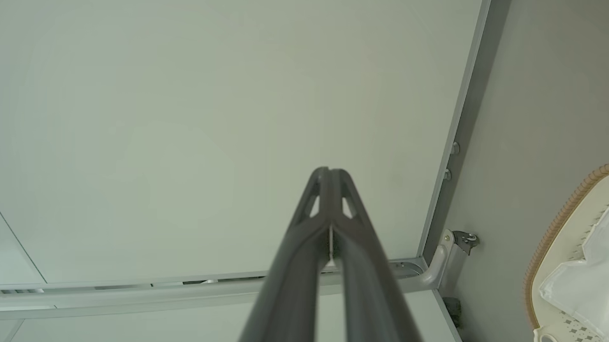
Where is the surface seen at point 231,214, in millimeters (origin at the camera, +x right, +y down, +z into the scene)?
(-193, 117, 855)

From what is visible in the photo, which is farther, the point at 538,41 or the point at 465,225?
the point at 465,225

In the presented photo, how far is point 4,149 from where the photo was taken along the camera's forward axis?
0.687 m

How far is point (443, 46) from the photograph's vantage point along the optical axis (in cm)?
64.9

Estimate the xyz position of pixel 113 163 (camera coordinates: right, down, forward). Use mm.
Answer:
(-434, -18, 732)

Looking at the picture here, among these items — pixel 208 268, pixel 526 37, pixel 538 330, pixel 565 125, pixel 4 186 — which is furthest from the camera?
pixel 208 268

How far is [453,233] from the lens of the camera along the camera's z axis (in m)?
0.811

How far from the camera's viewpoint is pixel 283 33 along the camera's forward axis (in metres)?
0.623

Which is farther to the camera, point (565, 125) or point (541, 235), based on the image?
point (541, 235)

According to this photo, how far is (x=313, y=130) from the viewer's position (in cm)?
74.5

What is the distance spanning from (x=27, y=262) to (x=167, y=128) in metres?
0.584

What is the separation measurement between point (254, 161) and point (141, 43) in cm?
34.2

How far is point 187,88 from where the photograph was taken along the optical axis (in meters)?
0.659

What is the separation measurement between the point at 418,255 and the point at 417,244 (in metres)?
0.052

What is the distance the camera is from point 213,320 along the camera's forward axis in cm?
84.3

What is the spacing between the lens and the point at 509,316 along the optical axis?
2.283ft

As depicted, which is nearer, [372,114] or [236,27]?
[236,27]

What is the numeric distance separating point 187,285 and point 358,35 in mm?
831

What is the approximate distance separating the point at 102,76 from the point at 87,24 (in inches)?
3.85

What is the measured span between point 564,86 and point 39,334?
4.193 feet

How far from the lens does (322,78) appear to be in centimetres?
67.7

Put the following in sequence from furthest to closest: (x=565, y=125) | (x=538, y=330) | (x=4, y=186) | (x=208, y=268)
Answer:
1. (x=208, y=268)
2. (x=4, y=186)
3. (x=565, y=125)
4. (x=538, y=330)

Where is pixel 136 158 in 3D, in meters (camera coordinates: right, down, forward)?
(-0.384, -0.028, 0.733)
